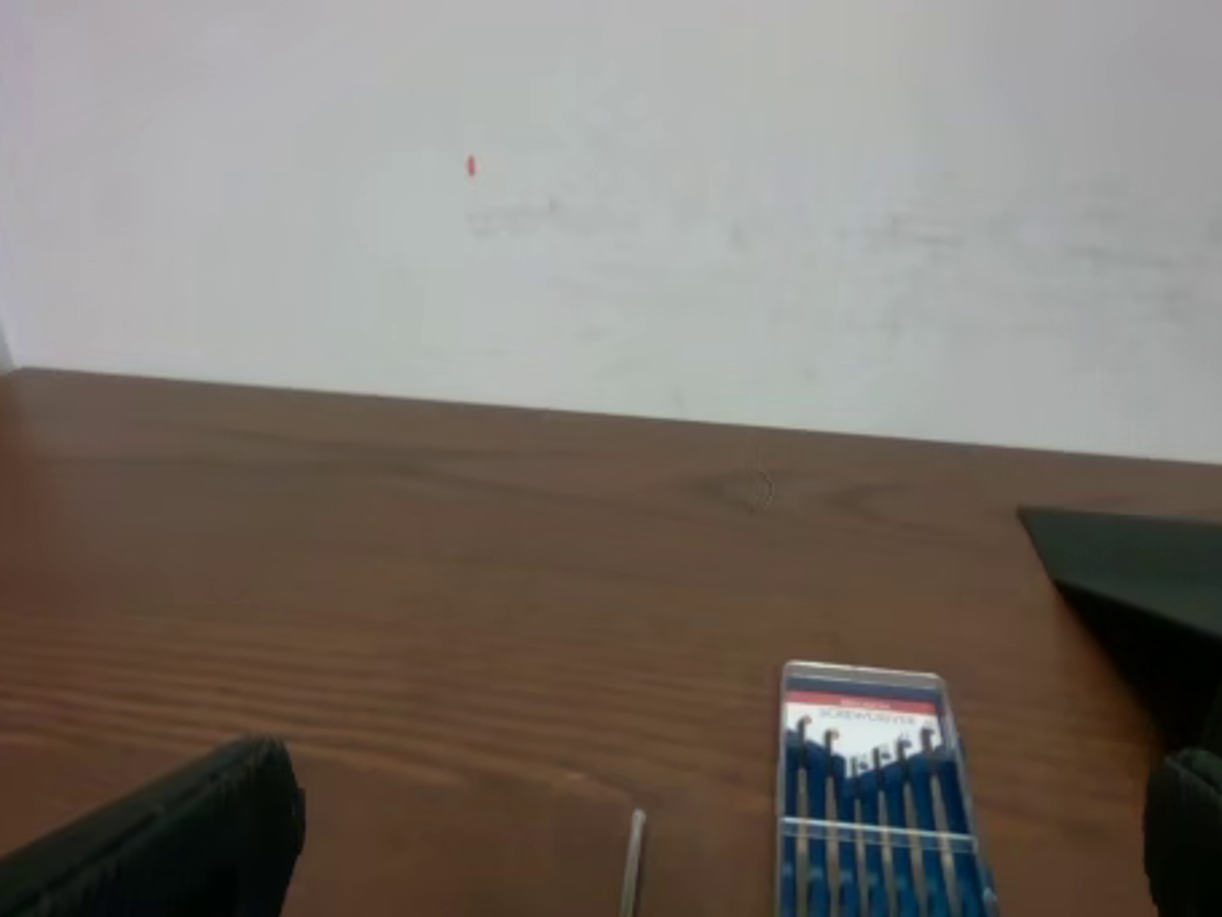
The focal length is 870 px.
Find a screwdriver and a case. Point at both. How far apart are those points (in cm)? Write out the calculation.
Screwdriver: at (628, 899), depth ≈ 28.5 cm
Case: at (869, 816), depth ≈ 31.0 cm
Difference across the image ≈ 8.5 cm
Depth difference = 31.0 - 28.5 = 2.5 cm
Distance = √(difference across the image² + depth difference²) = √(8.5² + 2.5²) = 8.9 cm
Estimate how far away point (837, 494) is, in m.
0.547
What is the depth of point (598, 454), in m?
0.580
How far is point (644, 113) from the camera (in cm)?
54.1
